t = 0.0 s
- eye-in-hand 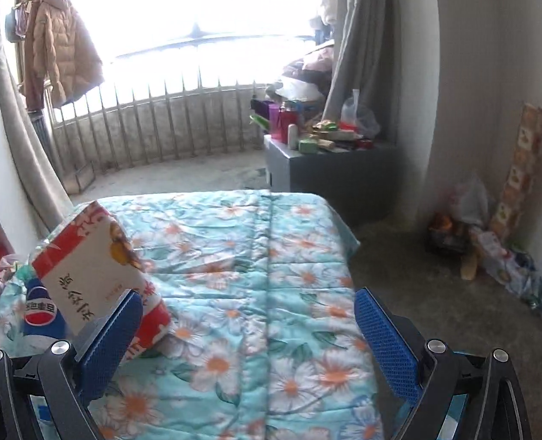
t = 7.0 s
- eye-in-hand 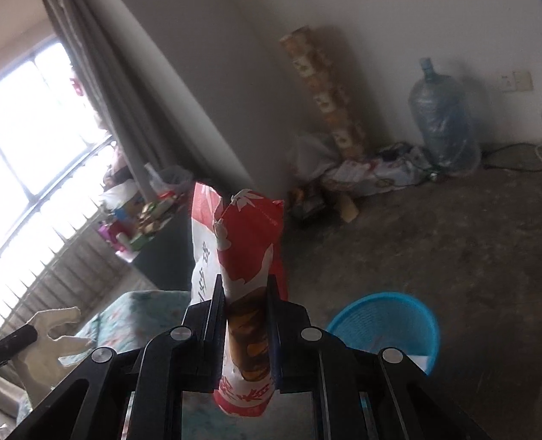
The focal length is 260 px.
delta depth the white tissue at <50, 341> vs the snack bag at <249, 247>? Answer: ~81mm
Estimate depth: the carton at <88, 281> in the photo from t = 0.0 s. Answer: ~237mm
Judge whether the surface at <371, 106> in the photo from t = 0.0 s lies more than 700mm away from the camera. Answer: Yes
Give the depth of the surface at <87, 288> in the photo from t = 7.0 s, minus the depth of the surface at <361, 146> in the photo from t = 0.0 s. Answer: 823mm
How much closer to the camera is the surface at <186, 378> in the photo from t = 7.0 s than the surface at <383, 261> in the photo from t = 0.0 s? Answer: 986mm
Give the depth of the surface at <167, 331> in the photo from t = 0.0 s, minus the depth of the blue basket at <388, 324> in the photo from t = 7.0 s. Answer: -285mm
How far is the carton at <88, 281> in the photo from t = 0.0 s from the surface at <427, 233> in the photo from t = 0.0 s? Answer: ~1287mm
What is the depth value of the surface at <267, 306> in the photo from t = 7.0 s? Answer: ~95mm
